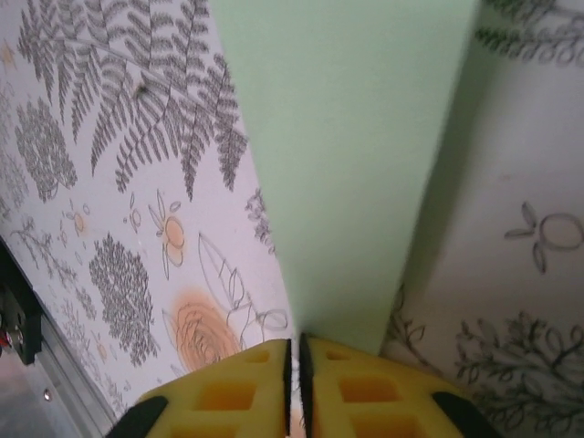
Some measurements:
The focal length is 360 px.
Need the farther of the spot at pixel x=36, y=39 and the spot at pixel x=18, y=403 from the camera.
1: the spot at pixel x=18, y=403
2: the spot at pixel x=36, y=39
1: the spot at pixel x=18, y=403

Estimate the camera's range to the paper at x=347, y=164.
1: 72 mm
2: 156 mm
1: 72 mm

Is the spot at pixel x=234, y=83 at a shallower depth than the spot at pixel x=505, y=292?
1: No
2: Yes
1: No

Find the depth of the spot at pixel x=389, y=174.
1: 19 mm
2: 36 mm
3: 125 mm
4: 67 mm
4: 67 mm

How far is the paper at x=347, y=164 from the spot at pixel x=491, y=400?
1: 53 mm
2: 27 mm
1: 53 mm

